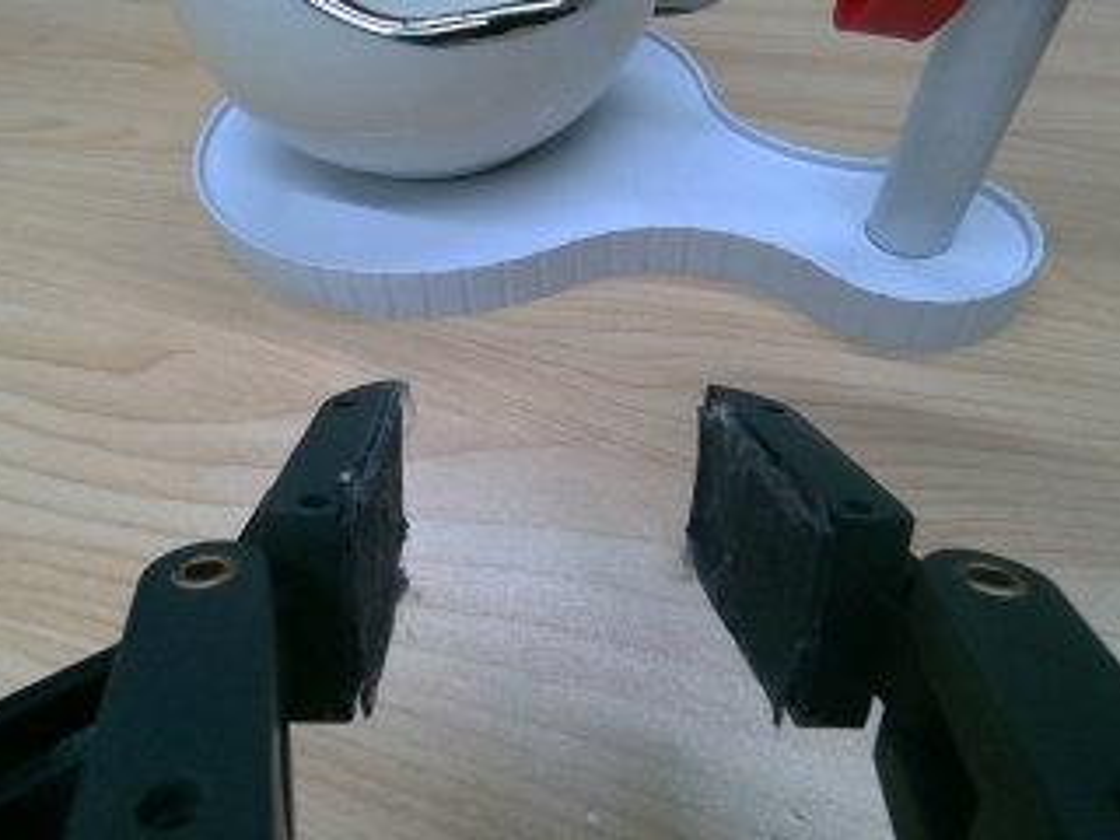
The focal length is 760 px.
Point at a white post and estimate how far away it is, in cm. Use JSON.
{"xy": [992, 57], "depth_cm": 14.8}
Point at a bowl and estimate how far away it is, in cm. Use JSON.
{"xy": [411, 89], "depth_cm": 17.4}
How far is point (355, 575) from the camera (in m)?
0.077
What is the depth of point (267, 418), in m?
0.190
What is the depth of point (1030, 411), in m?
0.168
